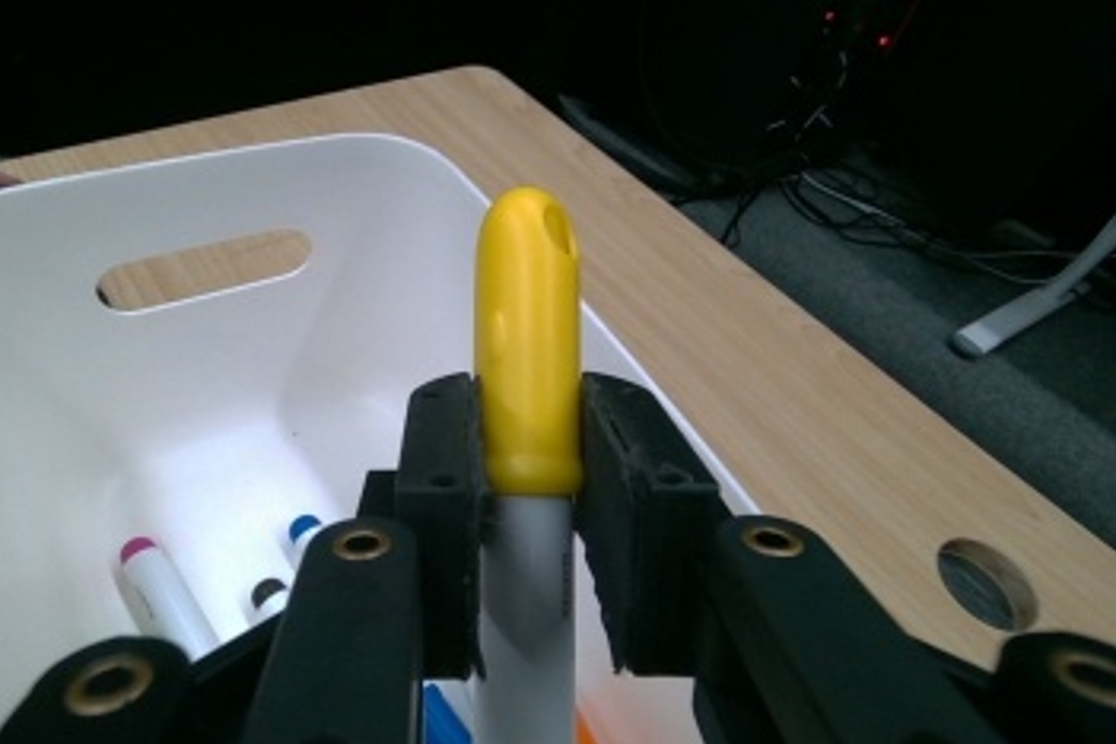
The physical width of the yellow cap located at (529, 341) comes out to 1.7 cm.
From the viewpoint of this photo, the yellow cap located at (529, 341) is 10.4 cm away.
